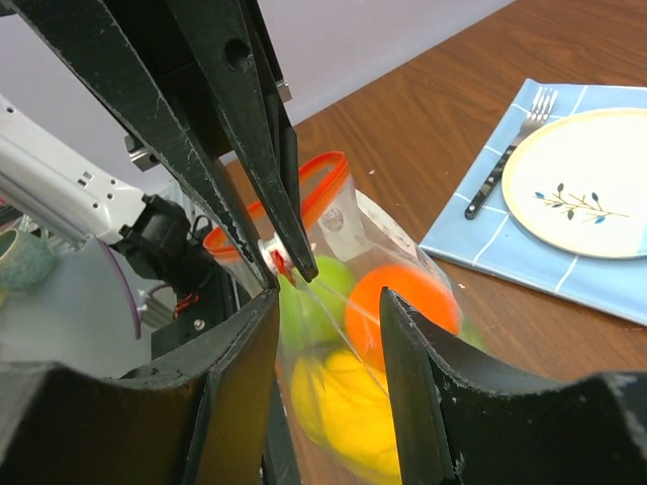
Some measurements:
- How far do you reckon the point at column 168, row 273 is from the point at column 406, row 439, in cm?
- Measured point to point, the point at column 168, row 273 and the point at column 406, row 439 are 47.0 centimetres apart.
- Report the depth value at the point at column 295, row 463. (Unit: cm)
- The point at column 295, row 463 sits 38.2 centimetres from the camera.
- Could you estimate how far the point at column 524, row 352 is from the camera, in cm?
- The depth of the point at column 524, row 352 is 36.1 centimetres.
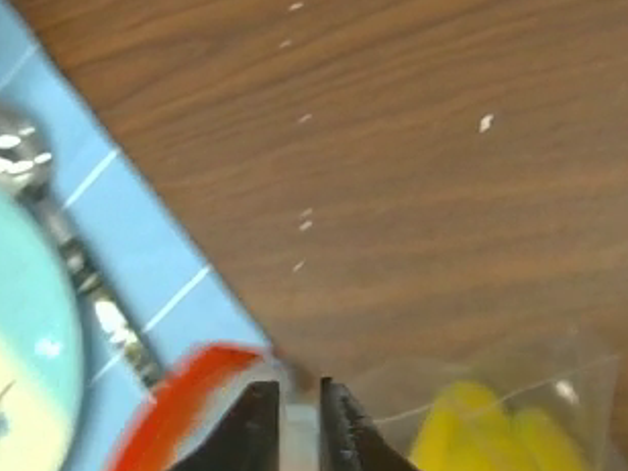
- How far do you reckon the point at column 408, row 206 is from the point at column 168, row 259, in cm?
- Measured point to point, the point at column 408, row 206 and the point at column 168, row 259 are 12.5 centimetres apart.
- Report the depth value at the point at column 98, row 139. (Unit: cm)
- The point at column 98, row 139 sits 42.6 centimetres from the camera.
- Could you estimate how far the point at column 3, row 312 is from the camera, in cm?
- The depth of the point at column 3, row 312 is 43.0 centimetres.
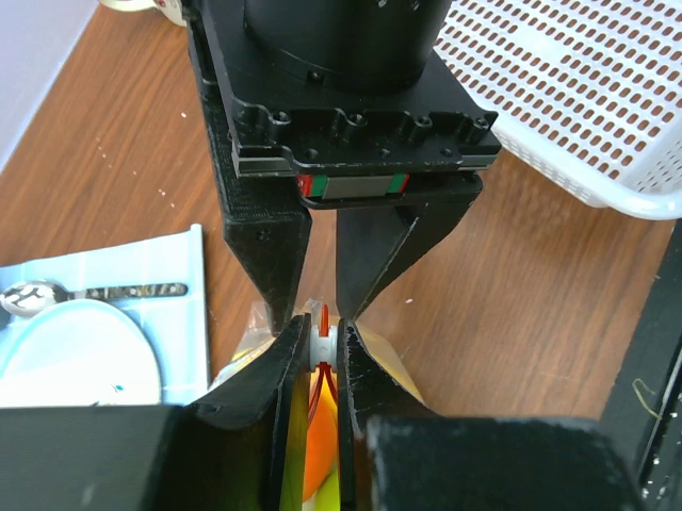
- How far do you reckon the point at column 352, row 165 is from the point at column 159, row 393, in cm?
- Measured point to point, the point at column 352, row 165 and the point at column 159, row 393 are 35.9 centimetres apart.
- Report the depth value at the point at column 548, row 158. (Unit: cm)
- The point at column 548, row 158 sits 24.4 centimetres from the camera.
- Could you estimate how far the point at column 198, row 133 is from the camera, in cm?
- The depth of the point at column 198, row 133 is 45.2 centimetres.
